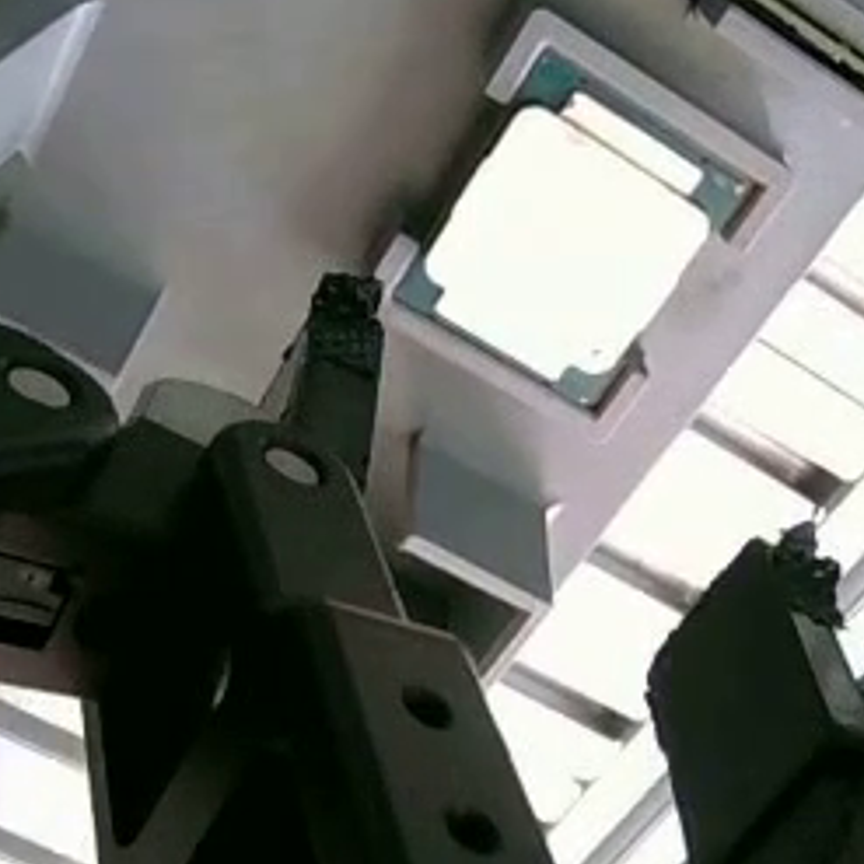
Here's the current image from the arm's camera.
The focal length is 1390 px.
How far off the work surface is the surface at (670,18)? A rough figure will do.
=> It's 0 cm up.
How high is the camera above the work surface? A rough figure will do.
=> The camera is at 27 cm.
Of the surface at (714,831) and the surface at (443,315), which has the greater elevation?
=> It's the surface at (714,831).
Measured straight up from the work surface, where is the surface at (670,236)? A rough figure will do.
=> Its height is 2 cm.
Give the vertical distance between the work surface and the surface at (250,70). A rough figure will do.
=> It's 0 cm up.
